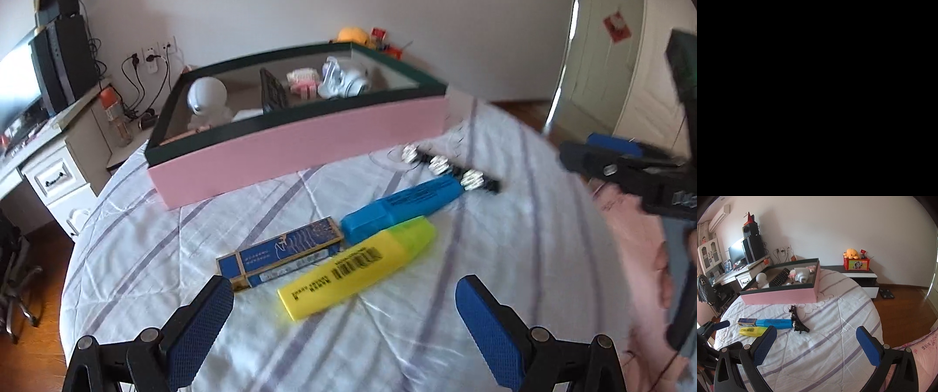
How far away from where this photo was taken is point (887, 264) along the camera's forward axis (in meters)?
1.211

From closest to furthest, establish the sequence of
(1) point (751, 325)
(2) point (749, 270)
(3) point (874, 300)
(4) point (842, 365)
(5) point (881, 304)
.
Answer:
(4) point (842, 365), (1) point (751, 325), (2) point (749, 270), (5) point (881, 304), (3) point (874, 300)

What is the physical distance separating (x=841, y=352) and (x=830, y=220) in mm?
1367

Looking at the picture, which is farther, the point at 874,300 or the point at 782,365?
the point at 874,300

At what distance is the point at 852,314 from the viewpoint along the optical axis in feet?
0.670

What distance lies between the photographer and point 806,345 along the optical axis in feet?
0.515

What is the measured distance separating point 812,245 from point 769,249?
0.687 m

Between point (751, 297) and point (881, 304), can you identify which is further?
point (881, 304)

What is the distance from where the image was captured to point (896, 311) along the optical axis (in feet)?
3.215

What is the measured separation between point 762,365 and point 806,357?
92 mm

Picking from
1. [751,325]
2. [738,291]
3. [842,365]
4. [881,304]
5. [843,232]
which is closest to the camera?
[842,365]

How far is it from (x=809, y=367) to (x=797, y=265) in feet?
1.363

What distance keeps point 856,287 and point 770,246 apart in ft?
4.732

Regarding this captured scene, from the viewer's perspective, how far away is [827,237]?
112.6cm

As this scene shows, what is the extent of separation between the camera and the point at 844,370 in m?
0.109

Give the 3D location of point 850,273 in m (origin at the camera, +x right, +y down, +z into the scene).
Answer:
(0.404, -0.252, 1.083)

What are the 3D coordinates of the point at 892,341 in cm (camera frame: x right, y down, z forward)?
(81.4, 48.8, 68.9)

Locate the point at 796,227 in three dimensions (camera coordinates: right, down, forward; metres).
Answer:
(-0.281, -0.922, 1.050)

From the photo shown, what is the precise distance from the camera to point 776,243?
3.870 ft

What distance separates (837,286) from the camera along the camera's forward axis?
0.304 meters

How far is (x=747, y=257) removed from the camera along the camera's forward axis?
96.0 cm

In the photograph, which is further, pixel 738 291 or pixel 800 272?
pixel 738 291

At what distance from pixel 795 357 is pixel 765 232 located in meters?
1.605
